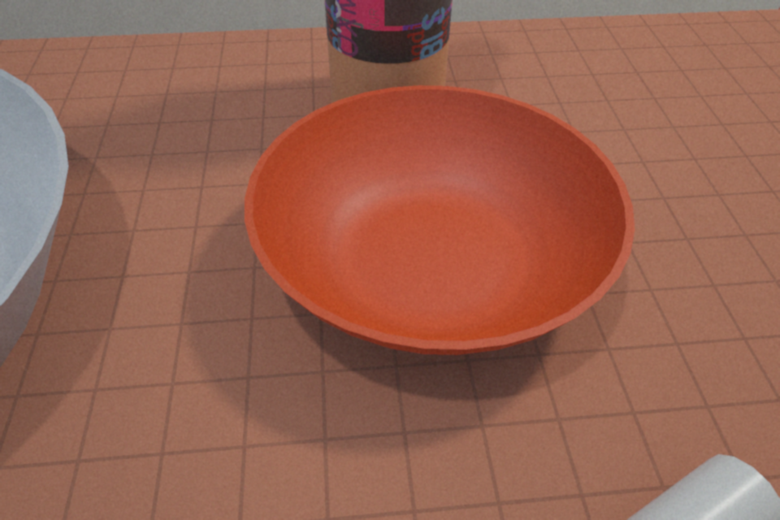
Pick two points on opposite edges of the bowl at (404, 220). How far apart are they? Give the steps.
True size: about 13.8 cm
Edges: (244, 220), (633, 220)
Size in pixels = 633 - 244 = 389 px
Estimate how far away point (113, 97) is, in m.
0.34
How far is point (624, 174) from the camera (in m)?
0.31
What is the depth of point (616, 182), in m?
0.24
